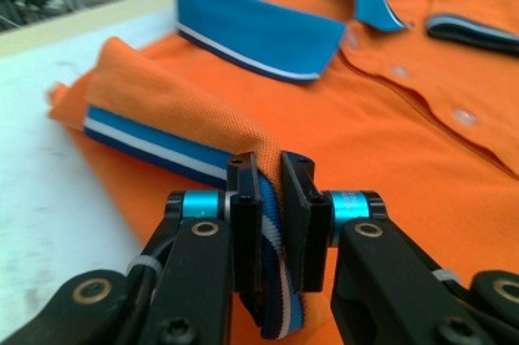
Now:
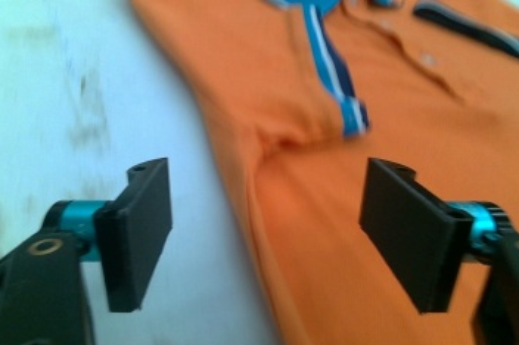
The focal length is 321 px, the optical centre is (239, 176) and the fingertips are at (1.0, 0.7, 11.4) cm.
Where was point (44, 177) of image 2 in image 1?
out of view
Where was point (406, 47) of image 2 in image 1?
[434, 108]
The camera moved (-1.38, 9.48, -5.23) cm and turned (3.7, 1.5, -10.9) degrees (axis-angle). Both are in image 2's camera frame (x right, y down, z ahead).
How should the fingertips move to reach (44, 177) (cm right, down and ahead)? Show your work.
In image 1: out of view, so can't triangulate
Depth by eye: about 13.5 cm
Right of the camera = (x - centre x) * depth / focal length = (44 - 239) * 13.5 / 321 = -8.2 cm
Down from the camera = (y - centre y) * depth / focal length = (177 - 176) * 13.5 / 321 = 0.0 cm
Offset = (right, down, depth) - fingertips = (-8.2, 0.0, 13.5) - (1.0, 0.7, 11.4) = (-9.2, -0.7, 2.1) cm
Between the fingers? no
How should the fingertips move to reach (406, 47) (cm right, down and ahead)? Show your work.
In image 1: (434, 108)
Lens distortion: small
With the camera's turn undone = (434, 108) rotated by (-3.7, -1.5, 10.9) degrees = (428, 166)
Shift in y = 166 - 47 = 119 px
Pixels from centre = 166 - 176 = -10 px
Depth = (focal length * move down - pixels from centre * move ahead) / shift = (321 * 9.48 - (-10) * (-5.23)) / 119 = (3043.08 - 52.3) / 119 = 2990.78 / 119 = 25.1 cm
Right of the camera: about 13.2 cm
Down from the camera: about -10.2 cm
Offset = (right, down, depth) - fingertips = (13.2, -10.2, 25.1) - (1.0, 0.7, 11.4) = (12.2, -10.9, 13.7) cm
Between the fingers? no
